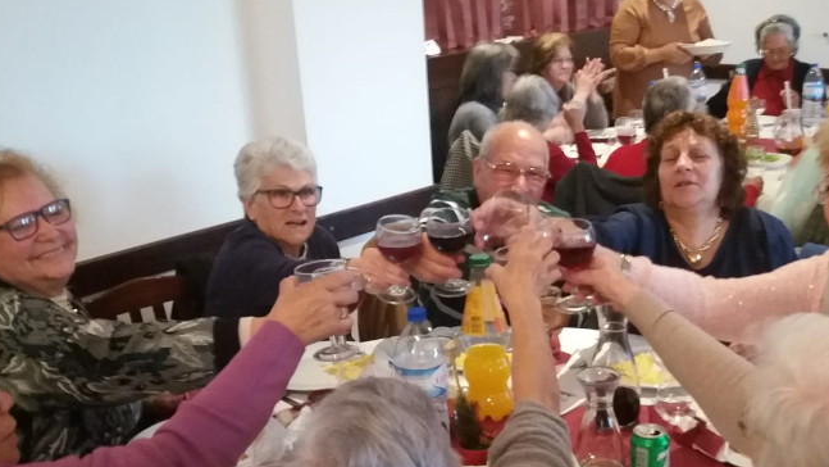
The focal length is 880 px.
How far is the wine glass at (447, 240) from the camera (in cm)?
190.3
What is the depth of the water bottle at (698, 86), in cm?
514.8
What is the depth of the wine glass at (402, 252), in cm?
185.0
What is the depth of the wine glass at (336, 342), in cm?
233.1
